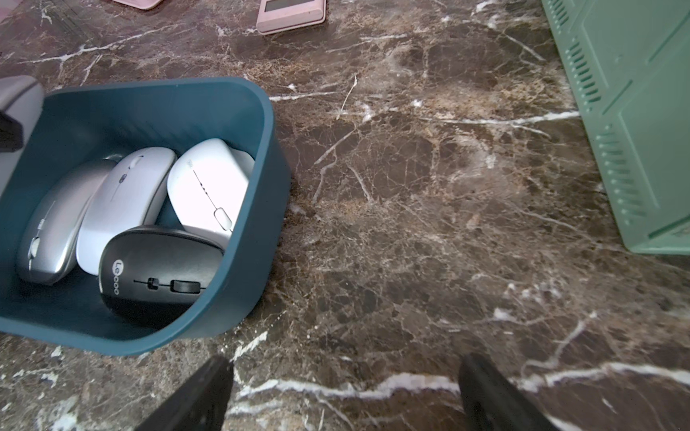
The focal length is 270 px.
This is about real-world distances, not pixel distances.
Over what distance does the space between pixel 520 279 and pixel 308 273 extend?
134 mm

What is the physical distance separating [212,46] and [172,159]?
178 millimetres

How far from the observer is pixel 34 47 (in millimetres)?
418

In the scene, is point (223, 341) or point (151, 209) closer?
point (223, 341)

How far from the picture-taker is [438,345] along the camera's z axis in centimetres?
15.5

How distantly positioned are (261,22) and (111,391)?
0.345 metres

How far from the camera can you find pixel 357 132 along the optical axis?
0.230 m

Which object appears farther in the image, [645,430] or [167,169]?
[167,169]

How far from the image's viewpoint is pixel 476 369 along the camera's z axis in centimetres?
8.5

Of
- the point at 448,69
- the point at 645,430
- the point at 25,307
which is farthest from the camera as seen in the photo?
the point at 448,69

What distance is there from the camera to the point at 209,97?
0.195m

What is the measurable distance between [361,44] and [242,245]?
0.238 m

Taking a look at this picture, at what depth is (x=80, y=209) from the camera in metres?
0.218

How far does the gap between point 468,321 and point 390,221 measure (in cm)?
7.5

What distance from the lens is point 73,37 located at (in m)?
0.408

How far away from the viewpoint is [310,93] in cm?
26.1

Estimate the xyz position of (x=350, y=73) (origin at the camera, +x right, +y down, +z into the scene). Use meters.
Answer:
(0.005, -0.129, 0.262)

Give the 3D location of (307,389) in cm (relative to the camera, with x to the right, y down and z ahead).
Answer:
(-2.2, 9.6, 15.7)

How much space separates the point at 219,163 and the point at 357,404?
176 mm

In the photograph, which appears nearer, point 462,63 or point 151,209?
point 151,209

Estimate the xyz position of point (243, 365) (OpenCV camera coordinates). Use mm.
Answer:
(-65, 90, 169)

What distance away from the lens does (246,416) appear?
0.157 metres

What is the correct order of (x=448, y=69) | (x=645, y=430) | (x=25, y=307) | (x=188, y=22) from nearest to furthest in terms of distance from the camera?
1. (x=645, y=430)
2. (x=25, y=307)
3. (x=448, y=69)
4. (x=188, y=22)
